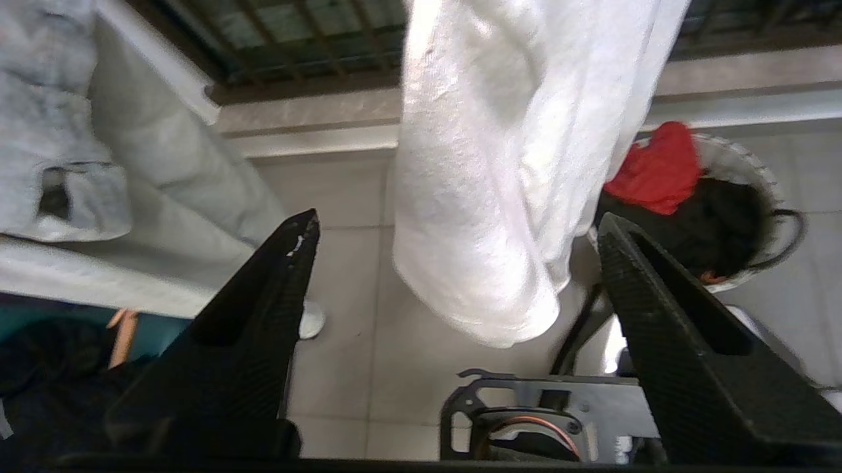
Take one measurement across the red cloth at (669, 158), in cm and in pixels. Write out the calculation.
True size ≈ 18.4 cm
Edges: (638, 205), (690, 129)
Apparent size = √((690 − 638)² + (205 − 129)²) = 92 px
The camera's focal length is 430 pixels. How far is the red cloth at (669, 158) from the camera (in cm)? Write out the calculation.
Depth = focal length × true size / apparent size = 430 × 18.4 / 92 = 86.0 cm
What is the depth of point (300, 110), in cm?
124.5
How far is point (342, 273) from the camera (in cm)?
134.5
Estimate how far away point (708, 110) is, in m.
1.117
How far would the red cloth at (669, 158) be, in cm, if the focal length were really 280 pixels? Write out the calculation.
Depth = focal length × true size / apparent size = 280 × 18.4 / 92 = 56.0 cm
